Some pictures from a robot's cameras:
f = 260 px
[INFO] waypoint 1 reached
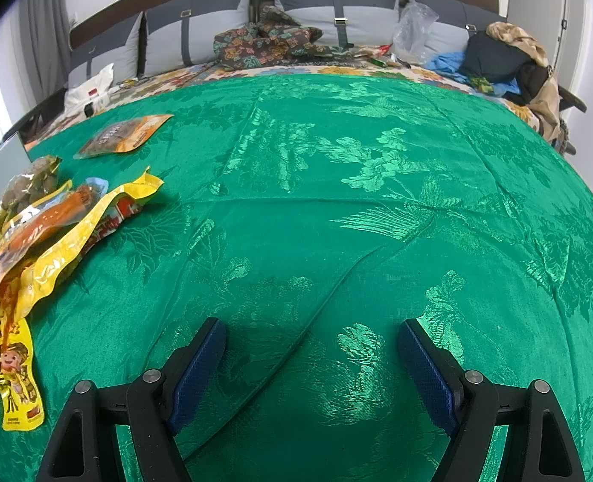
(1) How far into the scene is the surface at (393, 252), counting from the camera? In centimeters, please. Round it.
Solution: 14 centimetres from the camera.
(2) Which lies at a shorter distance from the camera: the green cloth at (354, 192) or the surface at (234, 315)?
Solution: The surface at (234, 315).
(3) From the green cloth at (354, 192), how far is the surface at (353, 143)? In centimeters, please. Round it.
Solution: 7 centimetres or so.
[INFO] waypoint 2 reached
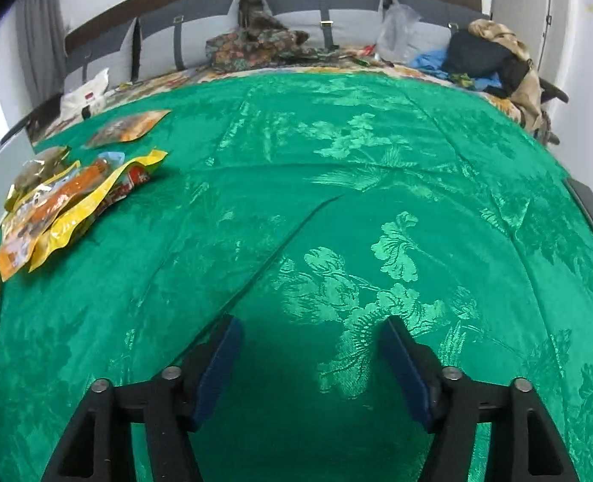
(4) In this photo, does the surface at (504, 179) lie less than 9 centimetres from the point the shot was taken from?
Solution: no
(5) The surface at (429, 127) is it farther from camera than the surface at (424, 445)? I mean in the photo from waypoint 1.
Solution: yes
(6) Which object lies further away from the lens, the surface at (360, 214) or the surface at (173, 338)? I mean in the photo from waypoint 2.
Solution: That would be the surface at (360, 214).
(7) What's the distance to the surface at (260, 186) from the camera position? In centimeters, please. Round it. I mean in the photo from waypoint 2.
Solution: About 19 centimetres.
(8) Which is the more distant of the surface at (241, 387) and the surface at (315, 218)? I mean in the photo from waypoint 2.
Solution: The surface at (315, 218), by depth.
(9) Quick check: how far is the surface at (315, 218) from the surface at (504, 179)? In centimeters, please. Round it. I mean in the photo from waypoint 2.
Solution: 20 centimetres
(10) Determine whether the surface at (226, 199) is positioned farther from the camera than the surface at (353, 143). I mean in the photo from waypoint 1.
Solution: no
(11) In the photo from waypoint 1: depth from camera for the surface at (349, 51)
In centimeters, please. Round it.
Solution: Close to 73 centimetres.
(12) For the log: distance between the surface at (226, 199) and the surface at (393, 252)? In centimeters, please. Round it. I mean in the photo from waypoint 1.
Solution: They're about 12 centimetres apart.
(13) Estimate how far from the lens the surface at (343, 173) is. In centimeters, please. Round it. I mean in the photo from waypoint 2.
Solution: I'd say 20 centimetres.
